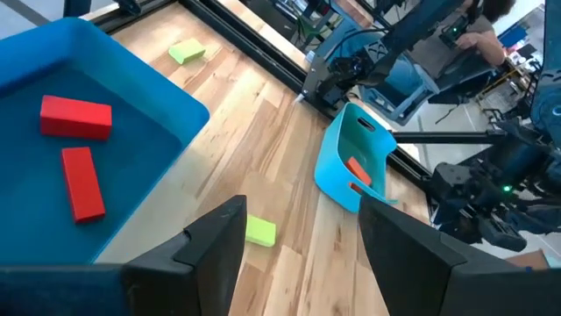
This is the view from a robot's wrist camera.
Question: To guard the red oblong block located at (x=84, y=194) against a sideways collision with the yellow-green block located at (x=259, y=228), on which side of the red oblong block located at (x=84, y=194) should a bumper go, right or left?
Answer: right

Question: Would moving the yellow-green block located at (x=259, y=228) a bit to the right, as the camera sees it, bring it sideways closer to the red oblong block located at (x=84, y=194)?
Answer: no

